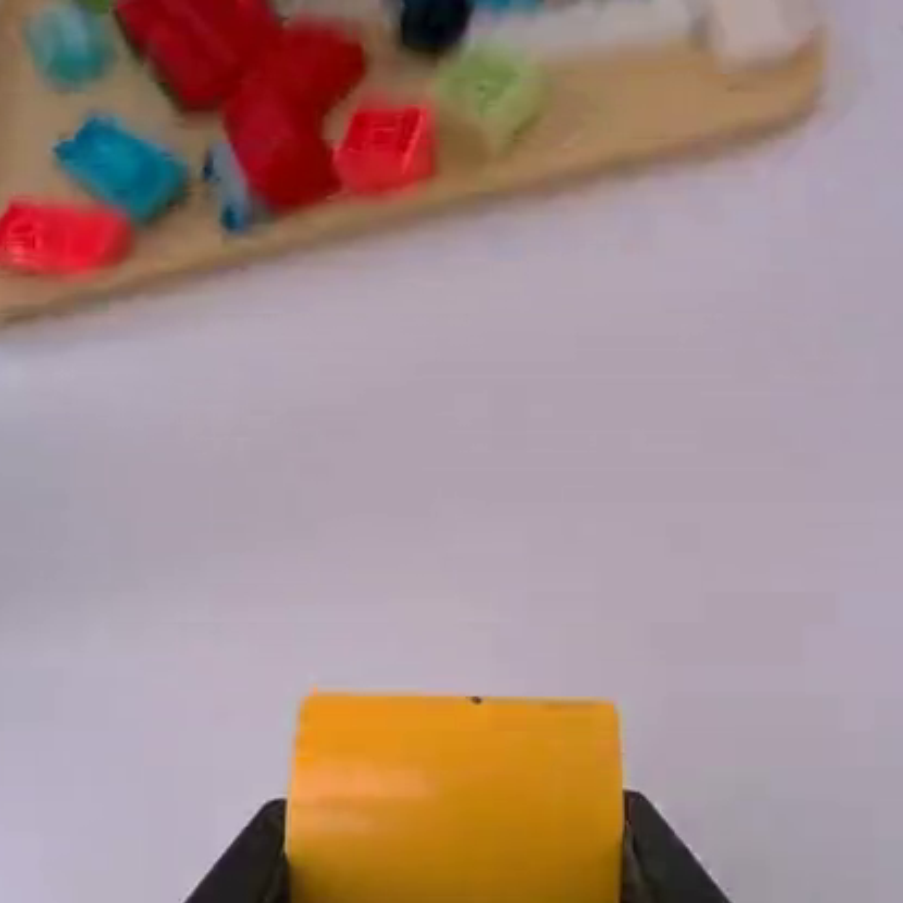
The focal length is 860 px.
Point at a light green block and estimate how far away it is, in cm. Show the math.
Position in the image: (488, 88)
Opposite edges: (464, 123), (519, 58)
Size in pixels = sqrt((519 - 464)**2 + (123 - 58)**2) = 85 px
Real size ~ 3.4 cm
Depth = focal length * real size / size in pixels = 860 * 3.4 / 85 = 34.4 cm
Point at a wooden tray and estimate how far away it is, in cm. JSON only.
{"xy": [647, 103], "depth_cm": 34.6}
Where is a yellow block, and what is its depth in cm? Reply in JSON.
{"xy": [453, 821], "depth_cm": 8.2}
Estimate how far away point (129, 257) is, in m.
0.36
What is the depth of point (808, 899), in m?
0.22
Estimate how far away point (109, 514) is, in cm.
31.4
